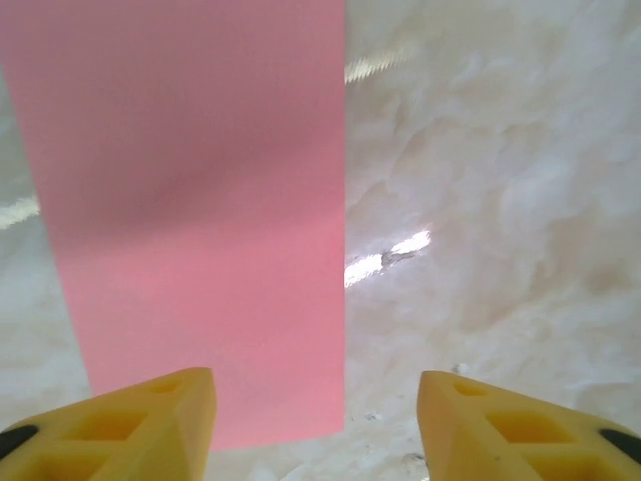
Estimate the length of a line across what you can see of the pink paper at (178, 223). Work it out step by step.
Real size ≈ 9.7 cm
Opposite edges: (46, 223), (342, 223)
Apparent size = 342 - 46 = 296 px
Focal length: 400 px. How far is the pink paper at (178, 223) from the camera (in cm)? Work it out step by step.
Distance = focal length × real size / apparent size = 400 × 9.7 / 296 = 13.1 cm
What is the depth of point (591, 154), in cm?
16.3
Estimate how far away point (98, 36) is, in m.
0.110
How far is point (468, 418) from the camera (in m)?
0.067
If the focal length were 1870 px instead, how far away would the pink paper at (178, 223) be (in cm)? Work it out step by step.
Distance = focal length × real size / apparent size = 1870 × 9.7 / 296 = 61.3 cm
